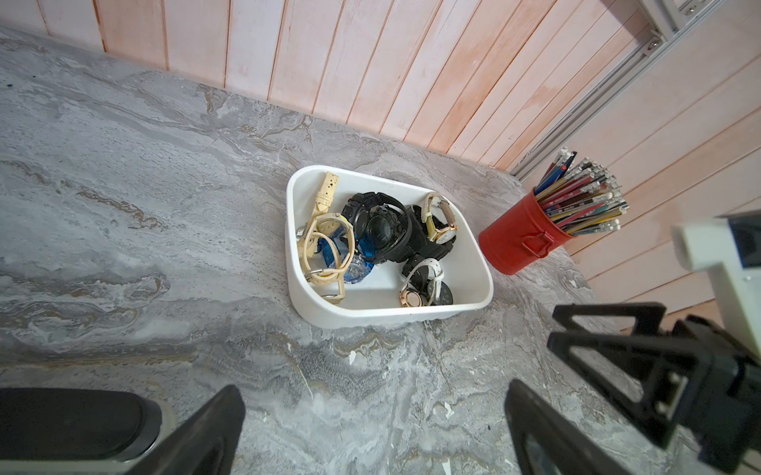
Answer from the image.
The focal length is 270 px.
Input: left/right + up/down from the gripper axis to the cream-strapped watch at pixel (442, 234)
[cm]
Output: 8.3 cm to the right; 5.1 cm down
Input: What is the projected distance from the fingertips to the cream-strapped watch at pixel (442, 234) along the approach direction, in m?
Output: 0.231 m
